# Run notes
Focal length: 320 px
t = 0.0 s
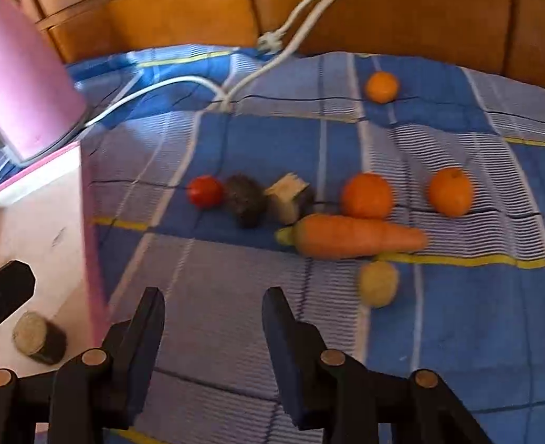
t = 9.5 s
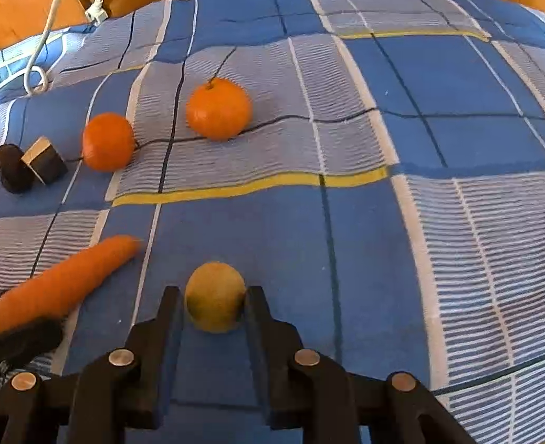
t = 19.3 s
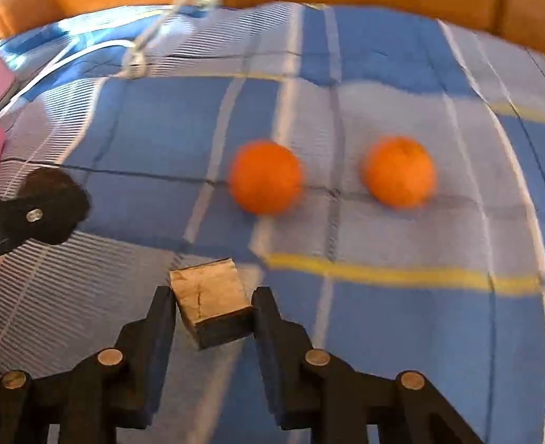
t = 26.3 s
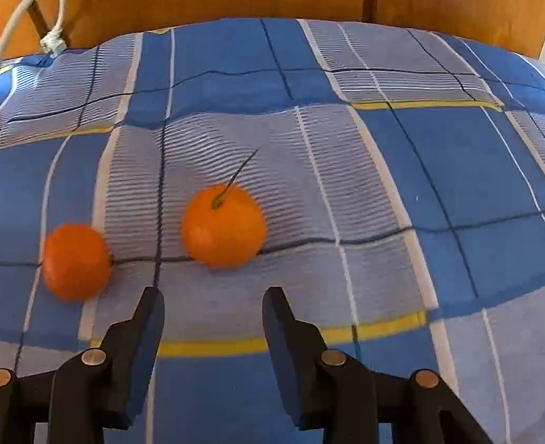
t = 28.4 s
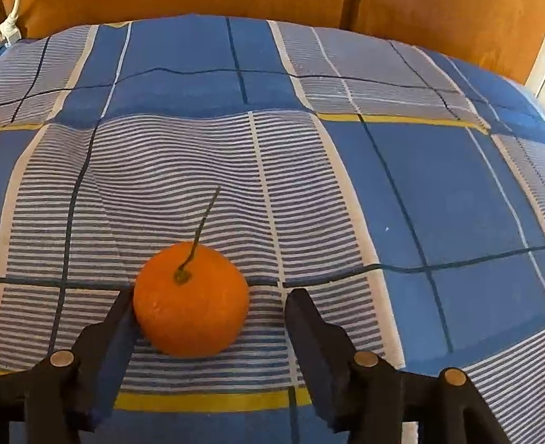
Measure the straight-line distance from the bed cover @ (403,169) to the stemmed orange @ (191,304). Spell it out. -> one hundred forty-three millimetres
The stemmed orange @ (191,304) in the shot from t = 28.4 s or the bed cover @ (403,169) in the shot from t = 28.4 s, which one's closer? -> the stemmed orange
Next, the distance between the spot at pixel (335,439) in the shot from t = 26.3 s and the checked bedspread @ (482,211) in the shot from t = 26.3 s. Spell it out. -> one hundred seventy-five millimetres
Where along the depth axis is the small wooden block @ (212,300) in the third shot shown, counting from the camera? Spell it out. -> one hundred eleven millimetres
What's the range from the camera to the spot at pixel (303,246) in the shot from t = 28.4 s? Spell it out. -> one hundred thirty-eight millimetres
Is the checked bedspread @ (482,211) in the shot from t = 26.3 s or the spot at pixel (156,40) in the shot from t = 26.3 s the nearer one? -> the checked bedspread @ (482,211) in the shot from t = 26.3 s
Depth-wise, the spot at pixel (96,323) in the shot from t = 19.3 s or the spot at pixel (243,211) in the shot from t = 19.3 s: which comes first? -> the spot at pixel (96,323) in the shot from t = 19.3 s
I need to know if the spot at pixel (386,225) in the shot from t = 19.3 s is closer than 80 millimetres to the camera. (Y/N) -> N
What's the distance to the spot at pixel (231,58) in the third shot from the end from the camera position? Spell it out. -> two hundred seventy millimetres
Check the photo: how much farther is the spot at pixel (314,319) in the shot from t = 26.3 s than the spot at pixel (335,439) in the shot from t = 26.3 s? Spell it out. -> eighty-four millimetres
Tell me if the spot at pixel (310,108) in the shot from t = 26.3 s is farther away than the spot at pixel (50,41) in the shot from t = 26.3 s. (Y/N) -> N
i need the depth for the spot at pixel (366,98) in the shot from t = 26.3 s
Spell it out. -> two hundred twenty-six millimetres
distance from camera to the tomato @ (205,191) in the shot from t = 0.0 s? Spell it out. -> two hundred forty-nine millimetres
